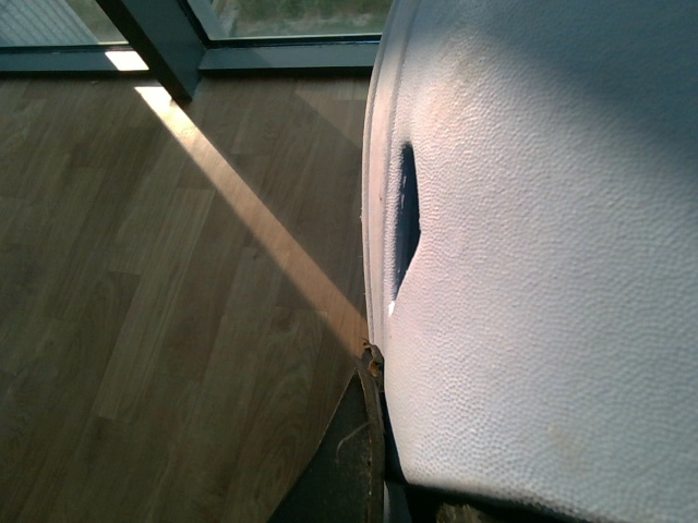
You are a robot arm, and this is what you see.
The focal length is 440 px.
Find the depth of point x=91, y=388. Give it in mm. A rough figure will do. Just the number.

729

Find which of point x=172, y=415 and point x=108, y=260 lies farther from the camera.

point x=108, y=260

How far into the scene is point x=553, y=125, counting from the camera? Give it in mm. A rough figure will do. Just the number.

60

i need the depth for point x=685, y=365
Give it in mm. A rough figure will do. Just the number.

52

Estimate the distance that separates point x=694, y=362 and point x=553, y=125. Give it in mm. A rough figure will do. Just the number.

35

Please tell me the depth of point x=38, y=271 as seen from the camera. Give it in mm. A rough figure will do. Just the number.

853

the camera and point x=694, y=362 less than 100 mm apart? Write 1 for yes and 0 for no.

1

